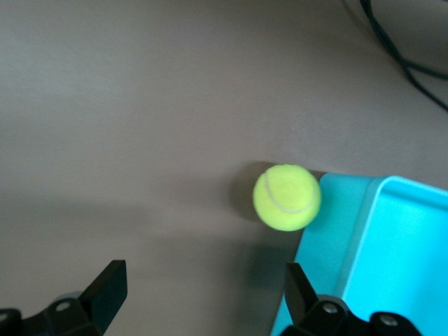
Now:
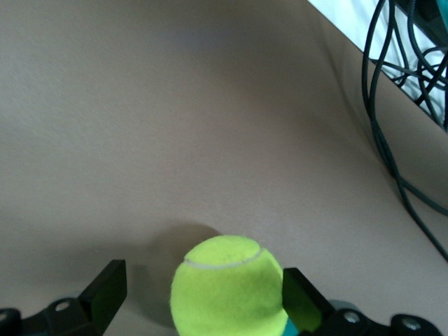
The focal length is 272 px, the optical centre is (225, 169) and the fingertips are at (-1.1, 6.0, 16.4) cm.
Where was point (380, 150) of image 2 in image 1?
[383, 43]
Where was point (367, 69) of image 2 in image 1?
out of view
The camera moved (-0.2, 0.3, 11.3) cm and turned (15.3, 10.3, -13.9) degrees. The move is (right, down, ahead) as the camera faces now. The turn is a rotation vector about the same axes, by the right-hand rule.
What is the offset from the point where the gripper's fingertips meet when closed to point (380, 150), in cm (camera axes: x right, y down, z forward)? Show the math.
In image 1: (383, 43)
Lens distortion: small
With the camera's turn undone = (383, 43) rotated by (-15.3, -10.3, 13.9) degrees = (329, 159)
Disparity in x = 329 - 380 = -51 px
Pixels from centre = 329 - 225 = 104 px
Depth = (focal length * move right - pixels from centre * move ahead) / disparity = (272 * (-0.2) - 104 * 11.3) / (-51) = (-54.4 - 1175.2) / (-51) = -1229.6 / (-51) = 24.1 cm
Right of the camera: about 13.9 cm
Down from the camera: about -1.6 cm
From the fingertips = (right, down, depth) - fingertips = (13.9, -1.6, 24.1) - (-1.1, 6.0, 16.4) = (15.0, -7.6, 7.7) cm
Is that point where the fingertips would close? no
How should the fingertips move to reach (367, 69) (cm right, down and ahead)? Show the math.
In image 1: out of view, so can't triangulate
Depth by eye: about 24.0 cm
Right of the camera = (x - centre x) * depth / focal length = (367 - 225) * 24.0 / 272 = 12.5 cm
Down from the camera = (y - centre y) * depth / focal length = (69 - 169) * 24.0 / 272 = -8.8 cm
From the fingertips = (right, down, depth) - fingertips = (12.5, -8.8, 24.0) - (-1.1, 6.0, 16.4) = (13.6, -14.8, 7.6) cm
Is that point where the fingertips would close? no
